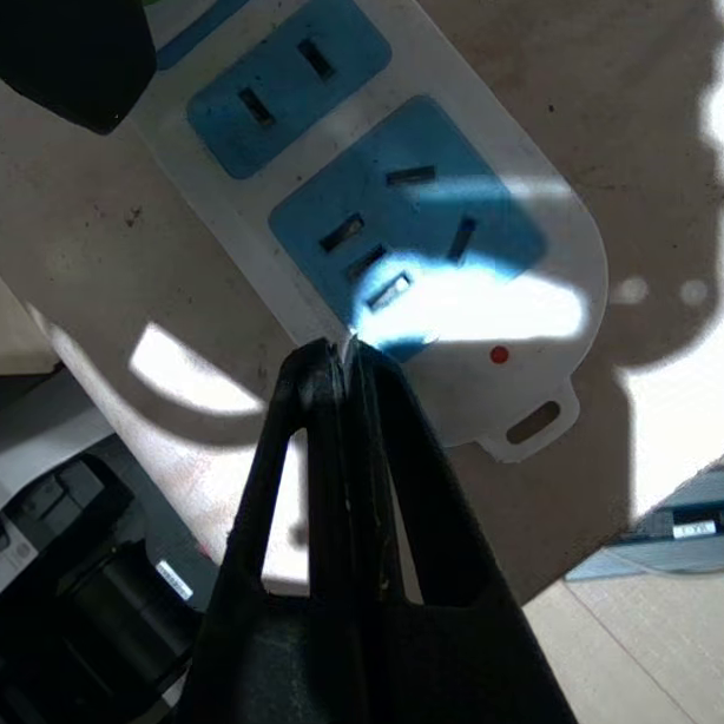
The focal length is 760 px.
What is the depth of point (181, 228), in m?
0.164
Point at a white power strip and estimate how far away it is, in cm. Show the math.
Pixel: (507, 328)
Edge pixels: (229, 18), (567, 427)
Size in pixels = √((567 − 229)² + (427 − 18)²) = 531 px
Physical size ≈ 10.7 cm
Depth = focal length × physical size / size in pixels = 760 × 10.7 / 531 = 15.3 cm
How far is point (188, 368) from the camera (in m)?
0.165
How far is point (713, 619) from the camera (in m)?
0.827
